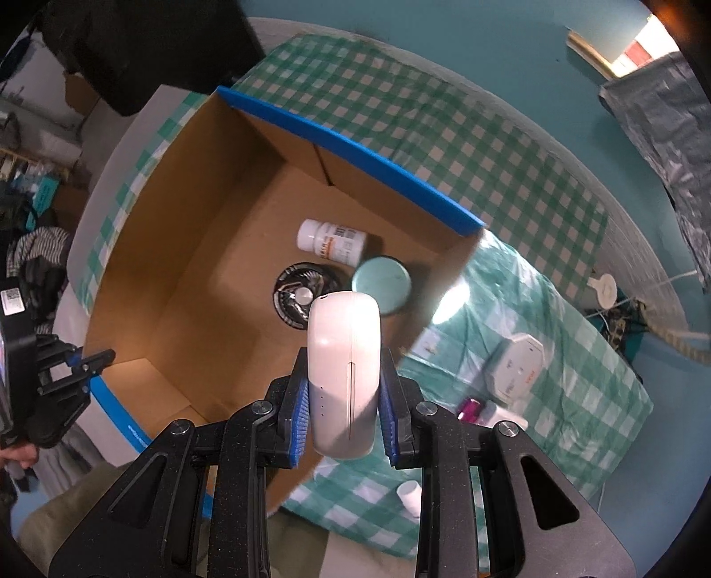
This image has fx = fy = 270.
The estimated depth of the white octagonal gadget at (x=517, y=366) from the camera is 8.5 in.
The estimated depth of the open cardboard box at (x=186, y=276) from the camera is 10.9 in.
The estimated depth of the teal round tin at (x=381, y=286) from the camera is 7.4 in.
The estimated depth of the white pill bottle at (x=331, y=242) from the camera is 8.9 in.
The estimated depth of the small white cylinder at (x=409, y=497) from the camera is 8.6 in.
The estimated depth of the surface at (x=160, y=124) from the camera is 11.5 in.
